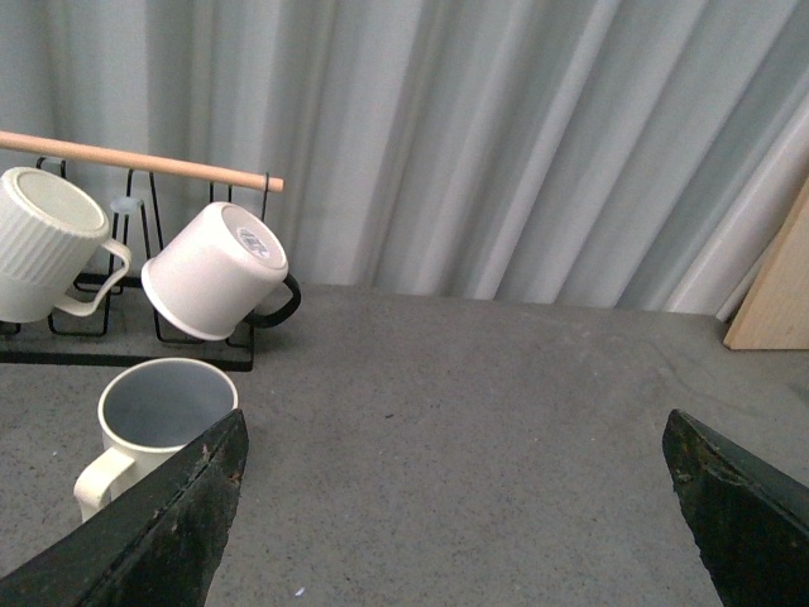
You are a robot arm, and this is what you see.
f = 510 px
lateral move to align with the cup located at (54, 226) (cm):
26 left
end effector to the cup located at (54, 226) axial (cm):
26
